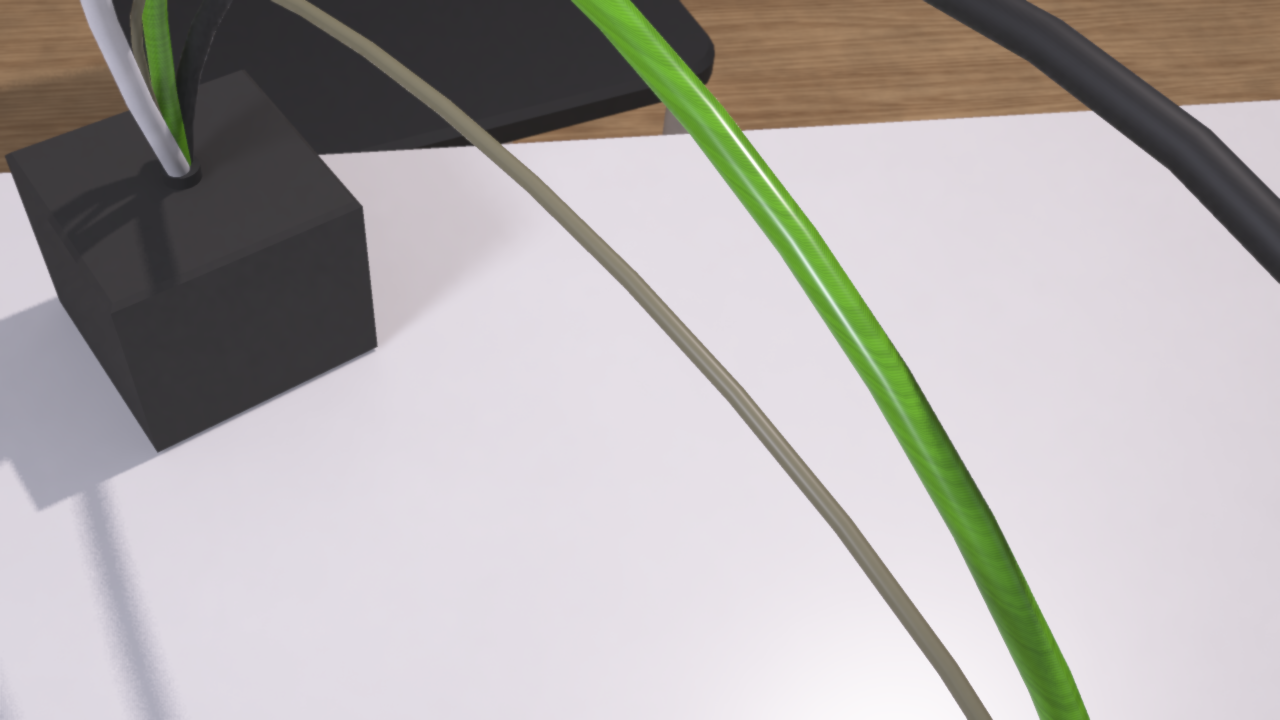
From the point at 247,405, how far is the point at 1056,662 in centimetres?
34.9

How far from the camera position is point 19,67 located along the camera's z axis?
1660mm

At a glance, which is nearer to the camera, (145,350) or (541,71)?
(145,350)

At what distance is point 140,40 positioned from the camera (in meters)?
0.39

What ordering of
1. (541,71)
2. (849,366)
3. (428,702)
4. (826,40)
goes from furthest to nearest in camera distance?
(826,40) > (541,71) > (849,366) > (428,702)

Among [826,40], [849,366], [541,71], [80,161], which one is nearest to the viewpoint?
[80,161]

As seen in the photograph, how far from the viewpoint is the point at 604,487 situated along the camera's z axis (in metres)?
0.48

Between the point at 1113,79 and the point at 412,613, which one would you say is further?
the point at 412,613

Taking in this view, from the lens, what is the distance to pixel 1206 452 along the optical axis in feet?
1.69

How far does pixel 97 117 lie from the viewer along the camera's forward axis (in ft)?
5.29

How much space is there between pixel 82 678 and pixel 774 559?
0.23 metres

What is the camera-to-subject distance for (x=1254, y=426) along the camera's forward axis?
525mm

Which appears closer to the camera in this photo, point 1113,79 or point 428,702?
point 1113,79

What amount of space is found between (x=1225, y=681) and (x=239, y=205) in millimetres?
373

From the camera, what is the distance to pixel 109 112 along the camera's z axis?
1621mm

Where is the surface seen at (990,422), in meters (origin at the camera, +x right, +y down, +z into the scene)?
(0.137, 0.024, 0.515)

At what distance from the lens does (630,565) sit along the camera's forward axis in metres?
0.46

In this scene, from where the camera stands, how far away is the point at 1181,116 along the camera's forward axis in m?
0.18

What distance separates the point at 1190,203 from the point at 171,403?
17.78 inches

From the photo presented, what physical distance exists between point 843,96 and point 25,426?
1430mm

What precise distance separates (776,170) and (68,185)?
0.30 metres

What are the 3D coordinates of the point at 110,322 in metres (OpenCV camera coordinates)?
(-0.170, -0.012, 0.422)

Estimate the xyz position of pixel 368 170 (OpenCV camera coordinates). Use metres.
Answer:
(-0.119, -0.083, 0.575)
